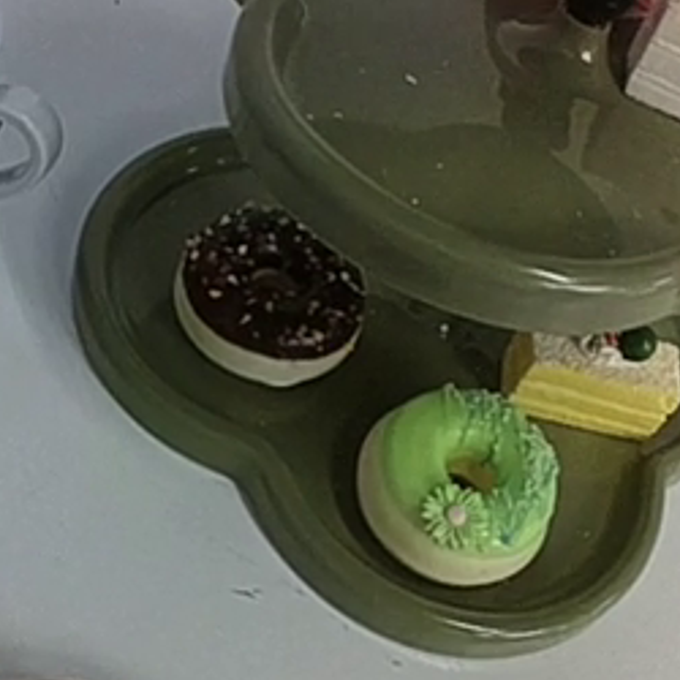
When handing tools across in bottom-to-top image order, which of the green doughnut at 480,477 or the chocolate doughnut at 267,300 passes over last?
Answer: the chocolate doughnut
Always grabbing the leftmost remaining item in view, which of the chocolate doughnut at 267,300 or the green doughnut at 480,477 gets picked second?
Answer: the green doughnut
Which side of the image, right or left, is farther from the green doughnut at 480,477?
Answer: left
